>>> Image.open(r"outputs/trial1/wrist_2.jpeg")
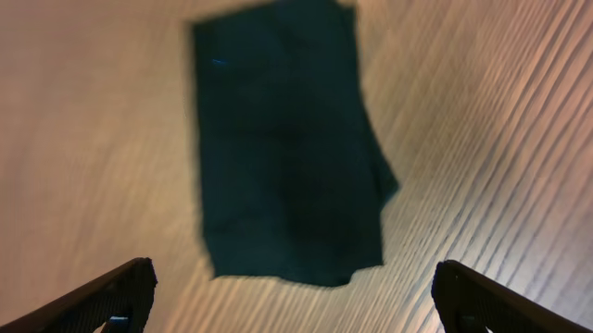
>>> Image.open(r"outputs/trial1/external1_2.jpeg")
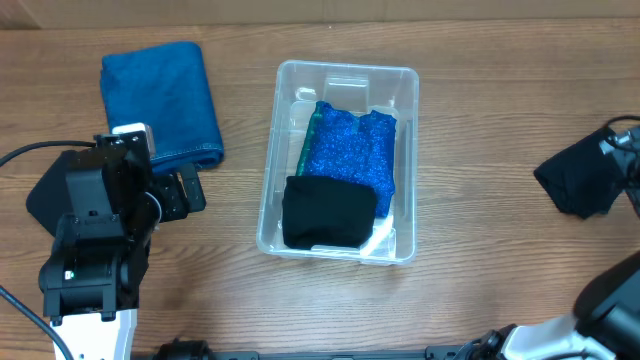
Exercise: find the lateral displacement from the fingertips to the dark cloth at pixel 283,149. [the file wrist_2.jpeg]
9 mm left, roughly.
